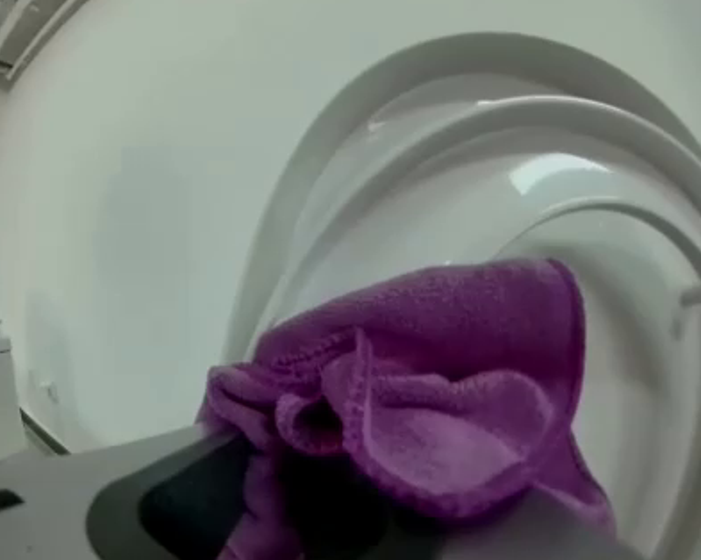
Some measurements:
### Give me the depth of the point at (197, 209).
A. 107 cm B. 53 cm C. 26 cm
B.

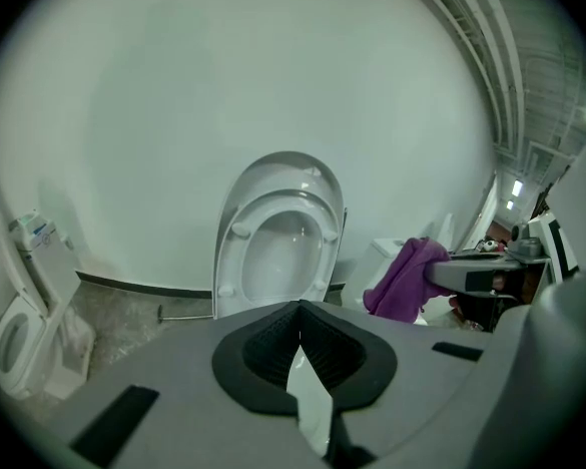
### Give me the depth of the point at (429, 248).
A. 26 cm B. 51 cm C. 14 cm D. 97 cm
C.

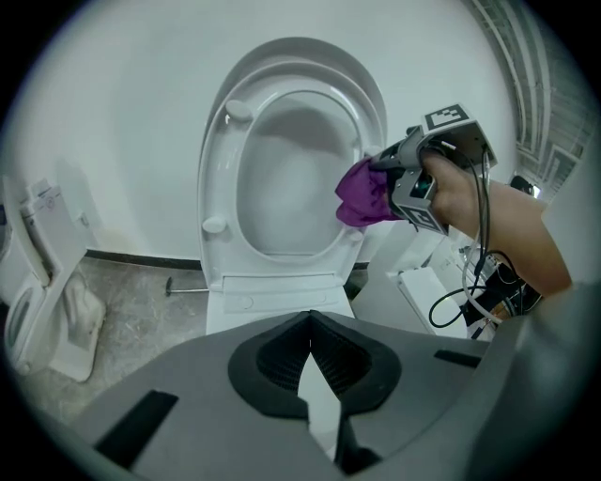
### Give me the depth of the point at (215, 210).
A. 8 cm B. 11 cm C. 24 cm D. 16 cm
C.

